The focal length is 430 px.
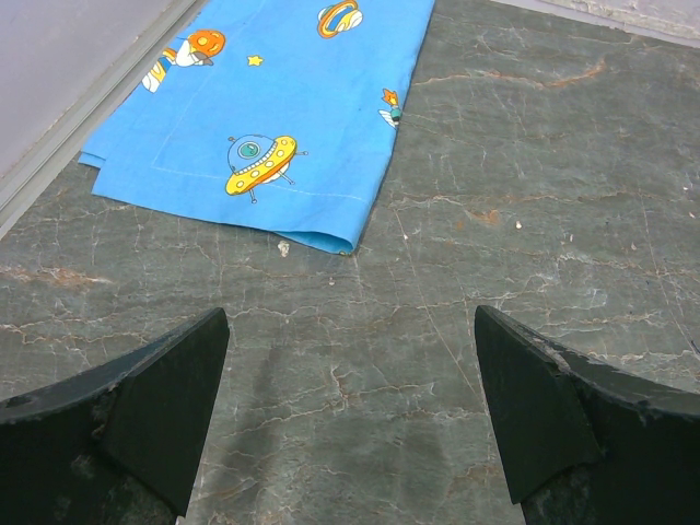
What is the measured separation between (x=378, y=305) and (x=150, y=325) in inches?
4.57

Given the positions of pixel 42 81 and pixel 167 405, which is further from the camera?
pixel 42 81

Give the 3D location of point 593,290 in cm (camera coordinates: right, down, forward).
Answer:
(13.5, 1.6, 24.2)

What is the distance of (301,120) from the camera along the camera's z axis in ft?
0.933

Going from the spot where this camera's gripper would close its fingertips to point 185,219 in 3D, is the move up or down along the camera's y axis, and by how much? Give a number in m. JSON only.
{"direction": "up", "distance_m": 0.044}

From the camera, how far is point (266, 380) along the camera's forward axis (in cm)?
20.2

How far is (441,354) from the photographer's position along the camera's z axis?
8.45 inches

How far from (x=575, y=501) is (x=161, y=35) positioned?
1.397ft

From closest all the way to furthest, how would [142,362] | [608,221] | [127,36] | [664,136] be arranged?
[142,362] < [608,221] < [664,136] < [127,36]

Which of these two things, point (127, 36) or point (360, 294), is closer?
point (360, 294)

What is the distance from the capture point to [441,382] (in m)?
0.207

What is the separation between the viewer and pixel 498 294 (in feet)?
0.773

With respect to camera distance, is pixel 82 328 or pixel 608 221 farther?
pixel 608 221

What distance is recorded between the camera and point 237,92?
29.6 centimetres

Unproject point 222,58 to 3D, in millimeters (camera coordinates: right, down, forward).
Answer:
(-99, -149, 312)

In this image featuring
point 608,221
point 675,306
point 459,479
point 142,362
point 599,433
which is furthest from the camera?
point 608,221

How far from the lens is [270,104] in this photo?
291 mm

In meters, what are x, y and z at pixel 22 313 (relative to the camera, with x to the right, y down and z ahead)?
(-0.167, 0.026, 0.210)

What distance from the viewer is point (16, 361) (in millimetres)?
198

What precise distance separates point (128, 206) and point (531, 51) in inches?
13.36

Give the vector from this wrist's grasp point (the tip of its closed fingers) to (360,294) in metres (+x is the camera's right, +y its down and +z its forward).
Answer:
(0.004, -0.001, 0.080)

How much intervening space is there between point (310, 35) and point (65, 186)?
20.7cm

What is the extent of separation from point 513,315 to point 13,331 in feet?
0.828

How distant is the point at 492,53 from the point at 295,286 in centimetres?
27.2

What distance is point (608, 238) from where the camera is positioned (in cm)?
26.2

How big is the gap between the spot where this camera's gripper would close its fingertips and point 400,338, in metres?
0.076

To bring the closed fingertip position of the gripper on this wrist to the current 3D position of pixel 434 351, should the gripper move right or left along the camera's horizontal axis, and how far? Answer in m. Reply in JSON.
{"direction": "right", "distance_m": 0.042}
